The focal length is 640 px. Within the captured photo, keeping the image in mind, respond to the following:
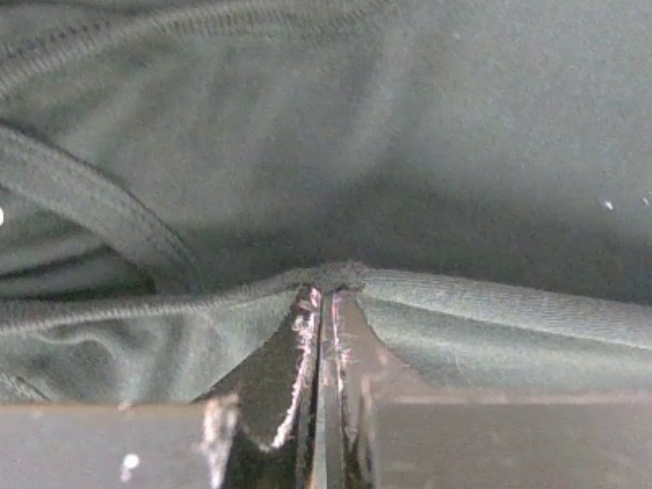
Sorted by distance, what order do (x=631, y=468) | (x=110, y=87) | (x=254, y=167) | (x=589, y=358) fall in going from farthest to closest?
(x=589, y=358)
(x=254, y=167)
(x=110, y=87)
(x=631, y=468)

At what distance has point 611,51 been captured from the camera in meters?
0.193

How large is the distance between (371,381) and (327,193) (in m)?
0.113

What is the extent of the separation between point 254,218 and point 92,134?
2.05 inches

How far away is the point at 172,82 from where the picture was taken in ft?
0.556

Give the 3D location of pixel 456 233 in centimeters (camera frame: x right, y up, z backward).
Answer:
(4.4, 0.4, -21.6)

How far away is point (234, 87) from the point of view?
17.4 centimetres

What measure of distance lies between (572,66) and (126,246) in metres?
0.145

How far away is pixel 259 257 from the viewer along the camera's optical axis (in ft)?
0.668

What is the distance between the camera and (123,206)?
18.4 cm

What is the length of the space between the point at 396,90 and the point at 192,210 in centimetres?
6.9

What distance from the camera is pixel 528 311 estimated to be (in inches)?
8.47

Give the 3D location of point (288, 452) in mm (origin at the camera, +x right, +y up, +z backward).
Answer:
(-4, -22, -68)

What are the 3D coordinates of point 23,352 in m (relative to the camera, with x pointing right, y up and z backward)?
(-0.093, -0.033, -0.199)

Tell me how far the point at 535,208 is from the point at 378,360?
13.8cm

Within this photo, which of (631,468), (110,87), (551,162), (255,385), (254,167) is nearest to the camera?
(631,468)

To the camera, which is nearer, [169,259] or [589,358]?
[169,259]

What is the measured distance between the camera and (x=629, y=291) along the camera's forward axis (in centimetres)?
24.8

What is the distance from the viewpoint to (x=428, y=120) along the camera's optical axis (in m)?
0.192

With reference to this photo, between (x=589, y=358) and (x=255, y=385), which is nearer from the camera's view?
(x=255, y=385)

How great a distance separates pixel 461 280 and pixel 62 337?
0.126 m

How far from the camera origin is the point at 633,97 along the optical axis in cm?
20.3
